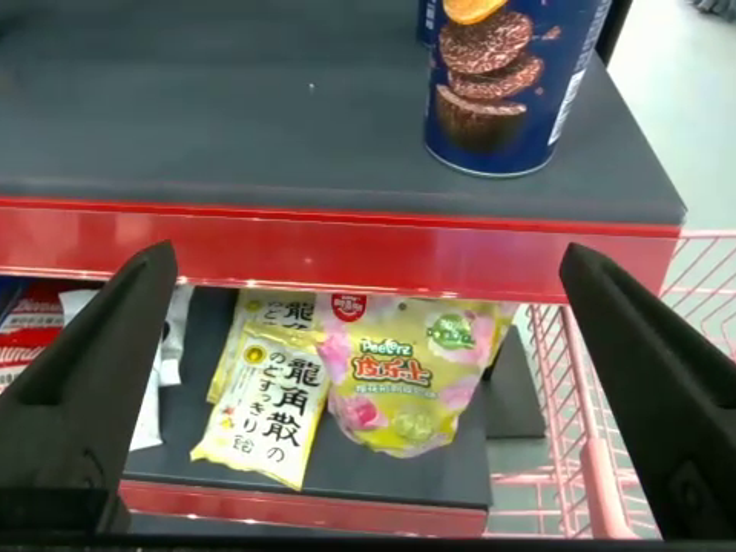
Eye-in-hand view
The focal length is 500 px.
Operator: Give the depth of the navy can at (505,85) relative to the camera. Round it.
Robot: roughly 21 centimetres
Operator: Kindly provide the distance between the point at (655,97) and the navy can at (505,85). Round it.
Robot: roughly 257 centimetres
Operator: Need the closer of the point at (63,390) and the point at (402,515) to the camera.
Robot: the point at (63,390)
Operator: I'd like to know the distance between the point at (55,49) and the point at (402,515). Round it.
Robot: roughly 55 centimetres
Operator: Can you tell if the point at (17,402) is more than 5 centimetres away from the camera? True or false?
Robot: true
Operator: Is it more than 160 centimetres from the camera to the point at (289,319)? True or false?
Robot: false
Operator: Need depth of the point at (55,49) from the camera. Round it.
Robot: roughly 34 centimetres
